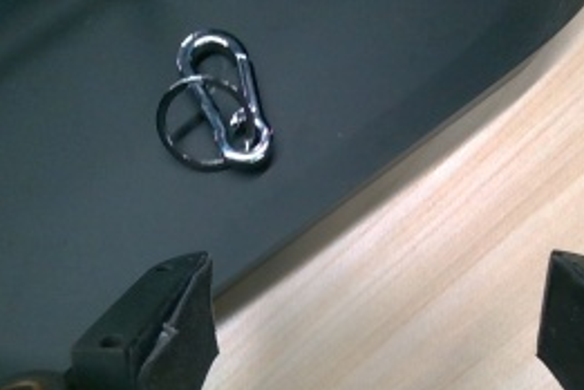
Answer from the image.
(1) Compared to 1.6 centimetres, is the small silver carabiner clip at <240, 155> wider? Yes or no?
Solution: yes
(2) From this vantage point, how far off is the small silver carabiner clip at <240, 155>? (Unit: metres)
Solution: 0.159 metres
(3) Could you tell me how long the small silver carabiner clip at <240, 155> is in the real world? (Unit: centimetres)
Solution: 4.8 centimetres
